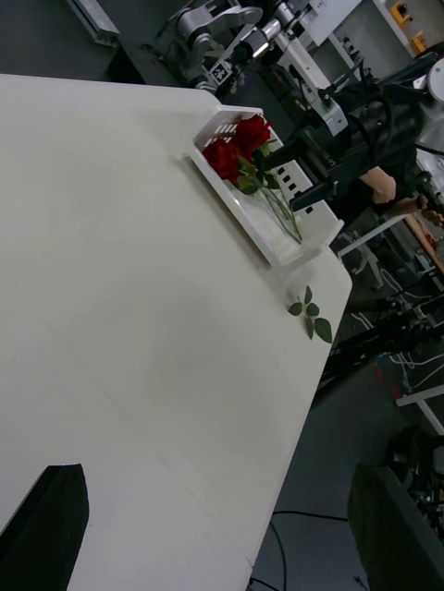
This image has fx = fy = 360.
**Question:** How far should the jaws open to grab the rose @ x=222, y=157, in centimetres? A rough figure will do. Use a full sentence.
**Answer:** To grasp the rose @ x=222, y=157, the gripper must open about 6cm.

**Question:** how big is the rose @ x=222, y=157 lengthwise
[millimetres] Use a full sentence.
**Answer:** Physically, the rose @ x=222, y=157 is about 87mm in length.

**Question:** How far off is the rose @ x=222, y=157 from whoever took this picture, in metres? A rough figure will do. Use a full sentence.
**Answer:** Relative to the camera, the rose @ x=222, y=157 sits at a depth of 0.74m.

